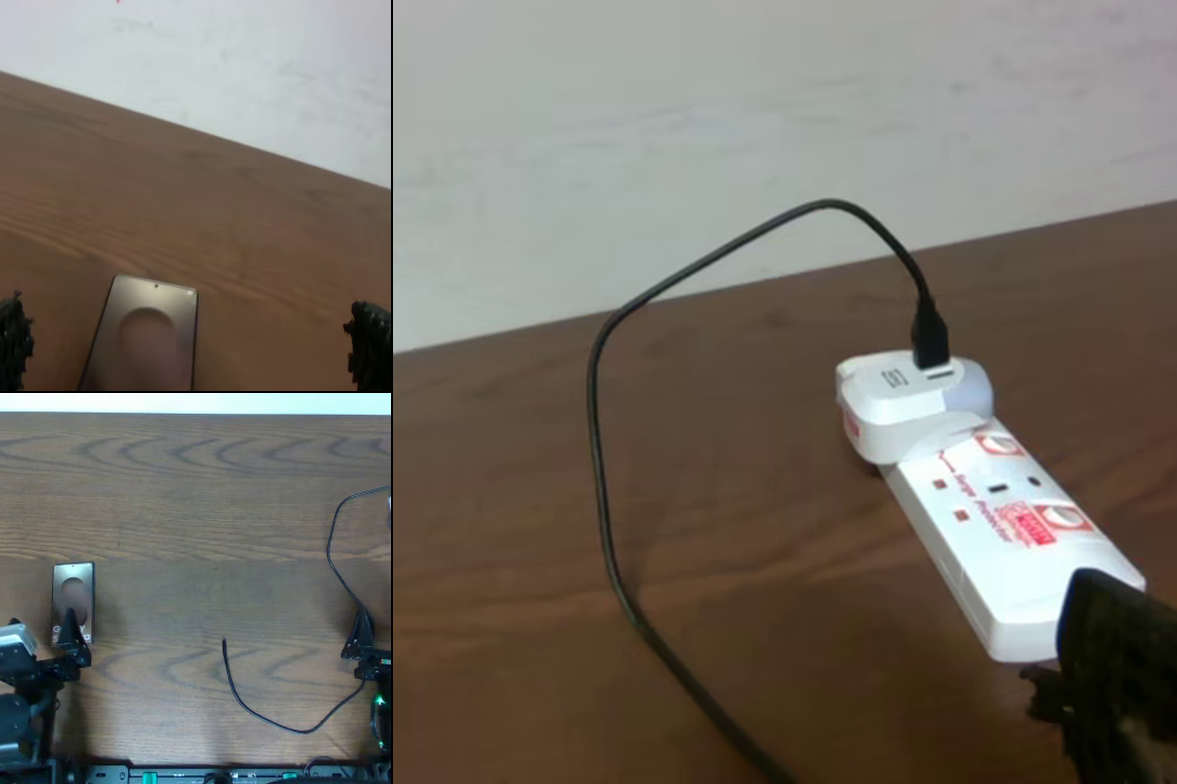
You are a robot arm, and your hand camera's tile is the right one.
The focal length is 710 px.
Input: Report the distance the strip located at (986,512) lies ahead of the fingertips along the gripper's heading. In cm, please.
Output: 18.7
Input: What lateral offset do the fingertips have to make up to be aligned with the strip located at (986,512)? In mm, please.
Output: 130 to the right
